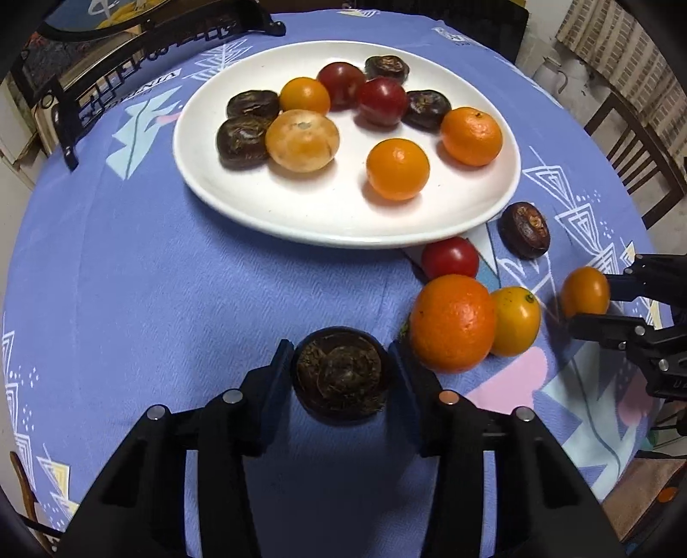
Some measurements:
- whats closer to the camera the blue patterned cloth at (150, 279) or the dark brown fruit at (341, 378)
= dark brown fruit
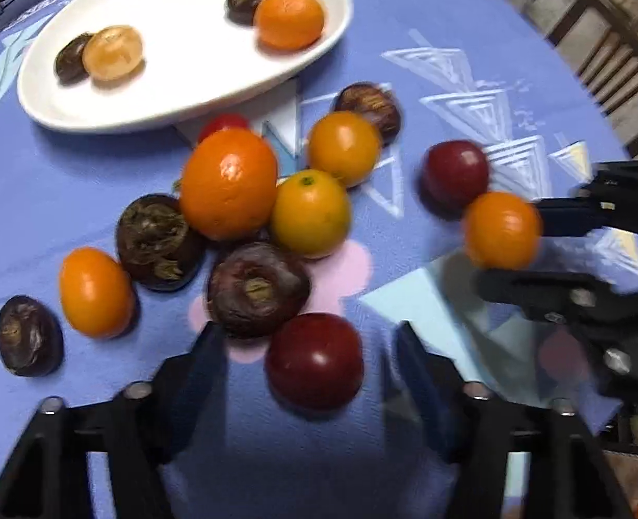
- whats closer to the camera the red plum at (315, 359) or the surface at (483, 143)
= red plum at (315, 359)
